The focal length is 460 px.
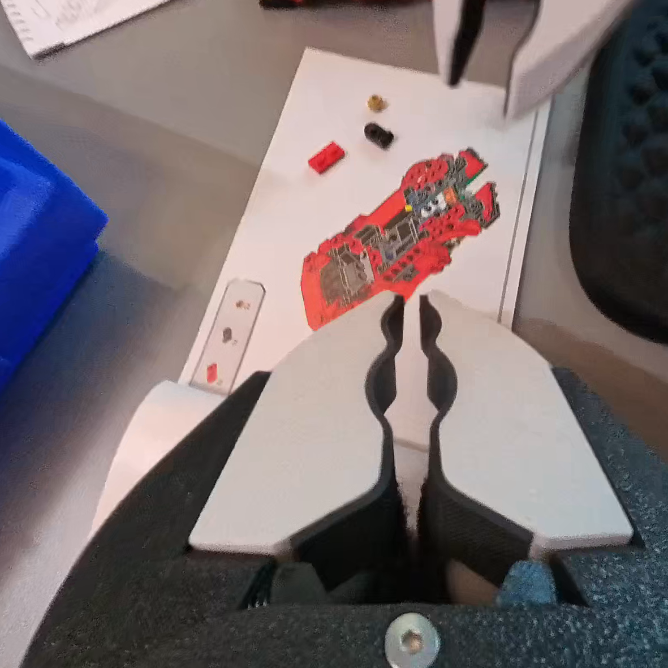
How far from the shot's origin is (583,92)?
0.205m

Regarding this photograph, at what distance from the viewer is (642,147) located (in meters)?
0.172

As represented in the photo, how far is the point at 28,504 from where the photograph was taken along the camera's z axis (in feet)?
0.639

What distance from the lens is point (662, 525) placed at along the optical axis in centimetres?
5.8

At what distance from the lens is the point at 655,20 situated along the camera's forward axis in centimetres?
18.8

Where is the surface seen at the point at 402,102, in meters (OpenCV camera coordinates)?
(0.036, -0.115, 0.220)

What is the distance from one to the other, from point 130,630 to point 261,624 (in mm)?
18

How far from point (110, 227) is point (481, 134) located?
6.93 inches

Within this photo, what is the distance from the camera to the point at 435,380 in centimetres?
10.1

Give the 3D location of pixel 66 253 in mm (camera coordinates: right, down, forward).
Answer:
(-92, -30, 184)

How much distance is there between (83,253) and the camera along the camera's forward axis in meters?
0.190

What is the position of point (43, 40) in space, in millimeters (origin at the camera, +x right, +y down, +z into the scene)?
(-142, -151, 261)

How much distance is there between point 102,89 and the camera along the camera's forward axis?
0.249 m

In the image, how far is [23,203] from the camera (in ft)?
0.554
